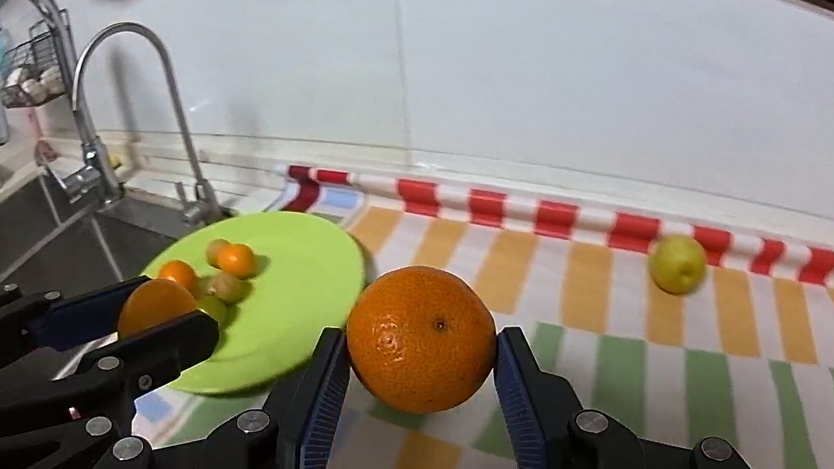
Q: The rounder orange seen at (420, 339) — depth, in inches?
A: 4.2 inches
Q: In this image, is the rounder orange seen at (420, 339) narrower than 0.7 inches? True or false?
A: false
